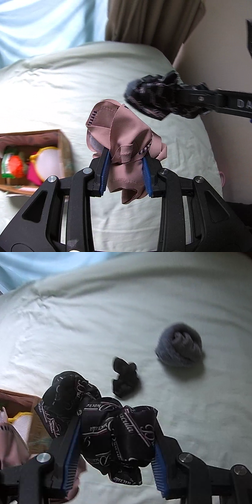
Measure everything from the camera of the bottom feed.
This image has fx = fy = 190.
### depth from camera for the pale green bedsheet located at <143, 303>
47.4 cm from the camera.

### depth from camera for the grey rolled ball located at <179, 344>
33.4 cm from the camera.

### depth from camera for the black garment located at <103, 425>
10.4 cm from the camera.

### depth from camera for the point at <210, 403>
33.2 cm from the camera.

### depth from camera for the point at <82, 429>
10.5 cm from the camera.

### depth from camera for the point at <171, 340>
34.0 cm from the camera.

